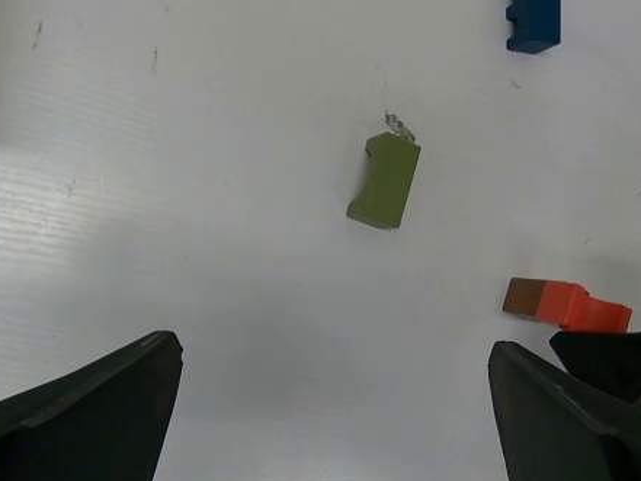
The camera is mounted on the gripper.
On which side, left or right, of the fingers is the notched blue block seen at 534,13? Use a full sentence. Relative to the gripper, the notched blue block seen at 534,13 is on the right.
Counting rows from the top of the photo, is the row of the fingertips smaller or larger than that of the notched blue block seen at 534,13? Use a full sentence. The row number is larger for the fingertips.
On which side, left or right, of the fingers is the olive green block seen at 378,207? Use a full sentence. Relative to the gripper, the olive green block seen at 378,207 is on the right.
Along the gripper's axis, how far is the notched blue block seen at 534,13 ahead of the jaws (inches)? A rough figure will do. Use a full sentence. The fingertips would draw level with the notched blue block seen at 534,13 after a forward move of 14 in.
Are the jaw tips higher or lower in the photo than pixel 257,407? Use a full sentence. In the photo, the jaw tips appear higher than pixel 257,407.
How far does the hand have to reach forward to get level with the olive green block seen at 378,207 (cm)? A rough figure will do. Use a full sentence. The olive green block seen at 378,207 lies ahead of the gripper tips, along the gripper axis, by 21 cm.
